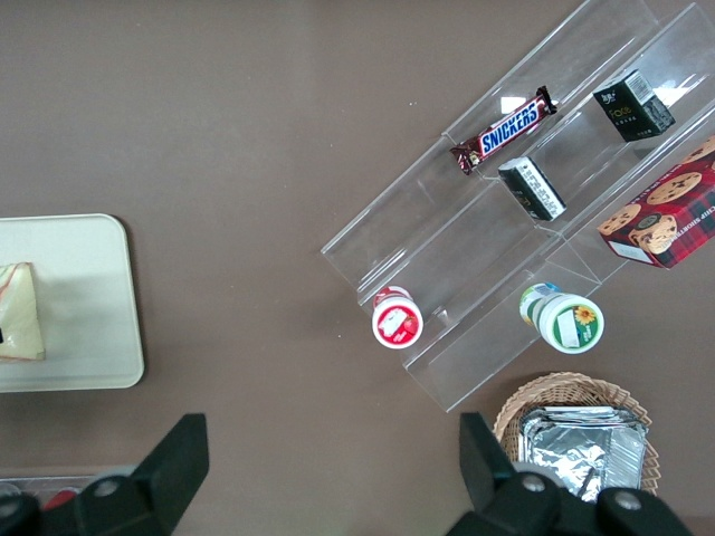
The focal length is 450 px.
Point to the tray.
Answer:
(101, 302)

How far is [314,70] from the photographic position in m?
0.586

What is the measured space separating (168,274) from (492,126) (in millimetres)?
477

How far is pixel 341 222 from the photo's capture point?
62.0 centimetres

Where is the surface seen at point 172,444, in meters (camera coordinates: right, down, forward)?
(-0.052, 0.049, 0.120)

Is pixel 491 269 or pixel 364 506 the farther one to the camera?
pixel 364 506

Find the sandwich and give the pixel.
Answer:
[20,313]

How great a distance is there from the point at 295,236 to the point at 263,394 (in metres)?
0.244

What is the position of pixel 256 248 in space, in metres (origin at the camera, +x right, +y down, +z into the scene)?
(-0.153, -0.023, 0.628)

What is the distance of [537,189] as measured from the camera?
43.2 centimetres

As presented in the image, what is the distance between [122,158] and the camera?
610mm

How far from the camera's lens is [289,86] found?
1.935 feet

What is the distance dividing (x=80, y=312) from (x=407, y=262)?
476 mm

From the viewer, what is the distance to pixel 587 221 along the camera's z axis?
1.659 ft

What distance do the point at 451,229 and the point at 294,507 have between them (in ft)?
1.611

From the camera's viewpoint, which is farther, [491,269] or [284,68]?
[491,269]

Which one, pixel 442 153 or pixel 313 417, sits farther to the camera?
pixel 313 417

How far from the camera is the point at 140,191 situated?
0.617 meters

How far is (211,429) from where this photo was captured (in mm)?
673
